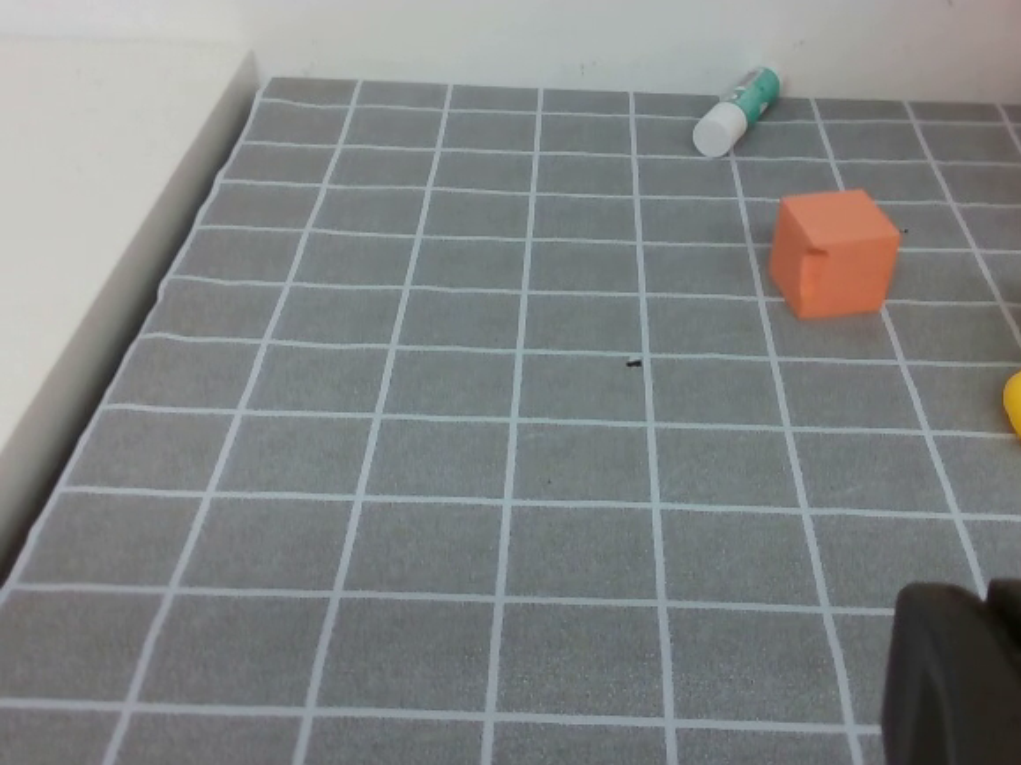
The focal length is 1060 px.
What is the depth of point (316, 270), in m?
0.47
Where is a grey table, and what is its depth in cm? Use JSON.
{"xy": [443, 485], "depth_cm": 37.1}
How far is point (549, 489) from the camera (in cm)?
37.0
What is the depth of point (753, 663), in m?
0.32
